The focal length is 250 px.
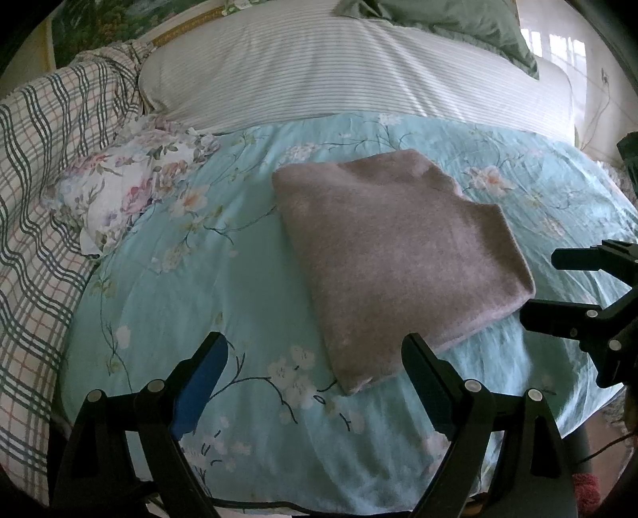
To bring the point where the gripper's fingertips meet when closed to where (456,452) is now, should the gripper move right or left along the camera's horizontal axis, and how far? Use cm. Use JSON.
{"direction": "right", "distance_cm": 3.8}

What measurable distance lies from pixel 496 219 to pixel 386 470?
26.5 cm

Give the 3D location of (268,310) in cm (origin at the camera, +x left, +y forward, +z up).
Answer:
(4.7, 24.3, -4.2)

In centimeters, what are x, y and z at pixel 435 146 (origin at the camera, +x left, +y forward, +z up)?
(-25.7, 43.9, 26.3)

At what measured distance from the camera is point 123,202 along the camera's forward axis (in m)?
0.384

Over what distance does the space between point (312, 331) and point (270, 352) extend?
4.3cm

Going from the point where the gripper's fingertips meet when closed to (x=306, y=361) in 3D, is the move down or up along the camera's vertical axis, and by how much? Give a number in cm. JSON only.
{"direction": "down", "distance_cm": 4.4}

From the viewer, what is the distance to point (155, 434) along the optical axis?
0.049 meters

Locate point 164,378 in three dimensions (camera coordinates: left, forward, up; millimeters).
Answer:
(152, 198, -111)

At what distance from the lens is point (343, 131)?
1.588 feet

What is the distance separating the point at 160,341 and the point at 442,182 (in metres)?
0.397

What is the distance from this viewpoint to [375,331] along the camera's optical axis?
0.593 feet

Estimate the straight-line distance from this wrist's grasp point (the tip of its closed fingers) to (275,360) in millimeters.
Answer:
95

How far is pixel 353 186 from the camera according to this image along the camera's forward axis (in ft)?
0.976

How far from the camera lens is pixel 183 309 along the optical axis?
257 mm

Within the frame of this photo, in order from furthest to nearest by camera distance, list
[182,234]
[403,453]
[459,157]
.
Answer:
[459,157]
[182,234]
[403,453]

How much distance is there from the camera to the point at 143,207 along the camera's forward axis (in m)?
0.429

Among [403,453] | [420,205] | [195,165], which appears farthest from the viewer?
[195,165]

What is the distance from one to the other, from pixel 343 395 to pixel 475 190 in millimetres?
390

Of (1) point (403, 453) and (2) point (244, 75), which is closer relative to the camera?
(1) point (403, 453)

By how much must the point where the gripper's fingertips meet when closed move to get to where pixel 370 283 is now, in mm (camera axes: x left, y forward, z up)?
(-46, 73, 23)

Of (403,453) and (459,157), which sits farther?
(459,157)

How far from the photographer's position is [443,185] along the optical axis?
0.279 meters

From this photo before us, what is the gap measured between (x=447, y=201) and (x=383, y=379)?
21.0 centimetres

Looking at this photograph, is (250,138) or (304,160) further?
(250,138)

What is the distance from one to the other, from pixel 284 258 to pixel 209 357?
200 millimetres

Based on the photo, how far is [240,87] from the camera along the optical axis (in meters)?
0.476
